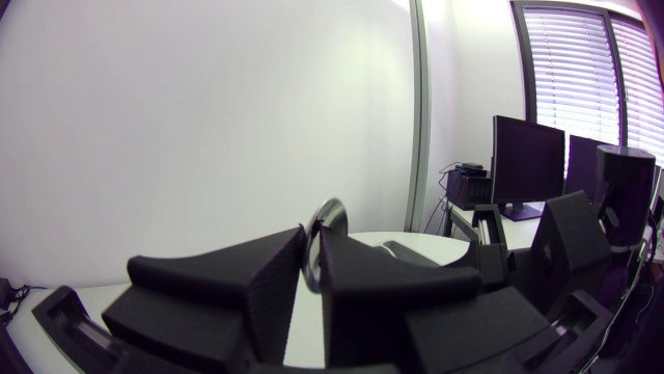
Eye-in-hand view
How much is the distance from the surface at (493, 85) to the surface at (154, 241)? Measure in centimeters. approximately 244.5 cm
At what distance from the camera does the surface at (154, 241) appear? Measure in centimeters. approximately 53.8 cm
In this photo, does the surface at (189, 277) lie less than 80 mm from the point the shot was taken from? yes
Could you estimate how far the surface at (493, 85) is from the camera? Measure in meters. approximately 1.576 m
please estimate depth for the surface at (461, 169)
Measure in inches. approximately 48.6 in
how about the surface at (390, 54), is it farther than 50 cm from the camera yes
